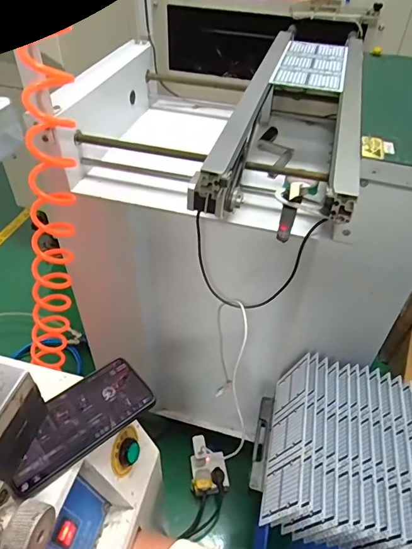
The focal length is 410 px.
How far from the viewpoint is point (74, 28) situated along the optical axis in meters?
1.078

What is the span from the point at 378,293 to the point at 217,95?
560 millimetres

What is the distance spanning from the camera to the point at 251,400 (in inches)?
37.86

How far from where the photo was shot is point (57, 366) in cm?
85.4

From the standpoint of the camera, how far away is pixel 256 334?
86.3cm

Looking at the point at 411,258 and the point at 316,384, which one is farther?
the point at 316,384

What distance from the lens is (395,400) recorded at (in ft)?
2.057

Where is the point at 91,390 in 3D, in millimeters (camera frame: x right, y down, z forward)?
(-130, 131, 463)

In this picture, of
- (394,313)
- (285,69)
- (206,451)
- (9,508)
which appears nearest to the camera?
(9,508)

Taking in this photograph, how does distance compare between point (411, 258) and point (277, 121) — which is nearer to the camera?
point (411, 258)

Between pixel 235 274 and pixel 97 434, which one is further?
pixel 235 274

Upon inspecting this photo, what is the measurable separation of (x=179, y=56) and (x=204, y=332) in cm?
82.0

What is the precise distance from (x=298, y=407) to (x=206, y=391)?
1.353 feet

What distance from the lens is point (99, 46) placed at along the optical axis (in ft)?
3.592

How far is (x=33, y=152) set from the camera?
21.99 inches

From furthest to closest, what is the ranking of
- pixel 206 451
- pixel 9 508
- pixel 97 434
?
1. pixel 206 451
2. pixel 97 434
3. pixel 9 508

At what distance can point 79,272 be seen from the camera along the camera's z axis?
100.2cm

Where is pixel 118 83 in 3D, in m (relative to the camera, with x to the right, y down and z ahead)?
(-0.163, -0.354, 0.756)

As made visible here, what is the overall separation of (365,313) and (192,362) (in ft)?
1.430

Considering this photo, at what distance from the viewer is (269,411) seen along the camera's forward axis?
0.718 metres

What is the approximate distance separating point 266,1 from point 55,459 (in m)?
0.974

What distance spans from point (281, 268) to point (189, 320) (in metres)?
0.277

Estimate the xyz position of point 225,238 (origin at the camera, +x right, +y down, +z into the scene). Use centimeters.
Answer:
(3.2, -5.8, 65.7)
